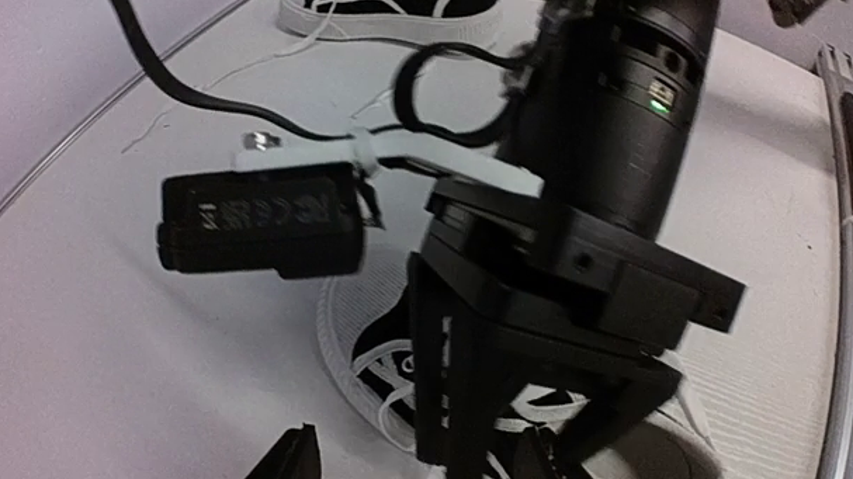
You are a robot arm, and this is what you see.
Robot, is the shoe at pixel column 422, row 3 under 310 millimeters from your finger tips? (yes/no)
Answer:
No.
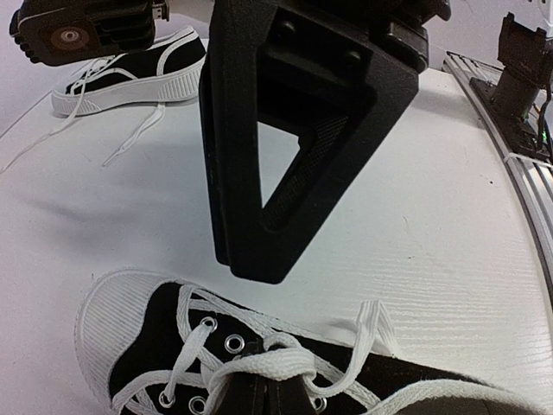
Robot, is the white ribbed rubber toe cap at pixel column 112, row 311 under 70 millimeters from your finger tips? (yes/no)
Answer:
No.
